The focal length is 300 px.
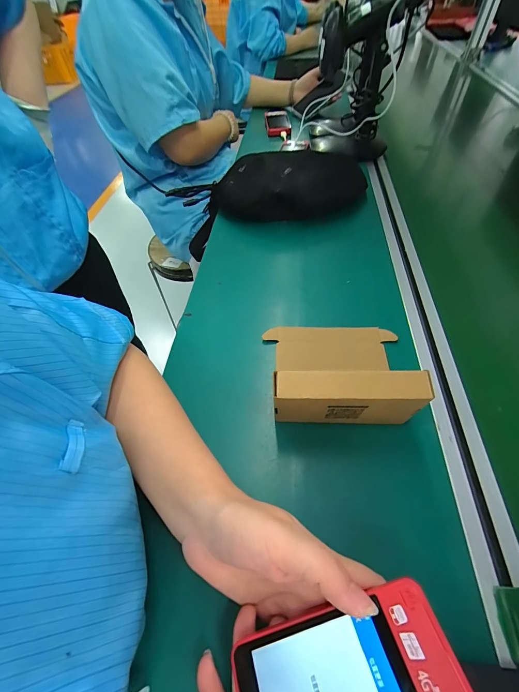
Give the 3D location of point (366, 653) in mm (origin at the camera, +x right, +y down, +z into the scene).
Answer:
(57, 164, 161)

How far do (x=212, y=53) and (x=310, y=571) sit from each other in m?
0.968

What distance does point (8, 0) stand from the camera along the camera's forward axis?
0.389 metres

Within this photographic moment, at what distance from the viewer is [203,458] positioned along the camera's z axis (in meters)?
0.238

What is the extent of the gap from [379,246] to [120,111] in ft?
1.904

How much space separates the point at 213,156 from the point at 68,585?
2.797 ft

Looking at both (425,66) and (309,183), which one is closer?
(309,183)

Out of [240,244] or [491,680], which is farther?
[240,244]

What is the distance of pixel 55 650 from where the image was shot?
0.485 ft

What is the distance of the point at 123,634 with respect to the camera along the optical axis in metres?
0.174

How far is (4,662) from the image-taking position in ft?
0.436

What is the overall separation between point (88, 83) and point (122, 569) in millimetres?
820

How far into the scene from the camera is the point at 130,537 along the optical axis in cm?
21.1

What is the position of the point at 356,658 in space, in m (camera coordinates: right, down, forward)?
(0.052, 0.167, 0.161)

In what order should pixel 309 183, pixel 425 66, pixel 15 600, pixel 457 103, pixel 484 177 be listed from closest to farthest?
1. pixel 15 600
2. pixel 309 183
3. pixel 484 177
4. pixel 457 103
5. pixel 425 66

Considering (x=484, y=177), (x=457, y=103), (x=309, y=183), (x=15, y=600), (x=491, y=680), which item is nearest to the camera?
(x=15, y=600)

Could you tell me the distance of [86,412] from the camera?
8.61 inches

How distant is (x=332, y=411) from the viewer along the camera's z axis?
0.277 metres

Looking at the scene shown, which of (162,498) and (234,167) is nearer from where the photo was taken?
(162,498)

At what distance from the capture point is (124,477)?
0.747 feet

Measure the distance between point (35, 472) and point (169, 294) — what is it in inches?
35.39

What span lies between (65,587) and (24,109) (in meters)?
0.575

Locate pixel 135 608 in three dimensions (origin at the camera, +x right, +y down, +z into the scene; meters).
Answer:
(-0.078, 0.164, 0.189)
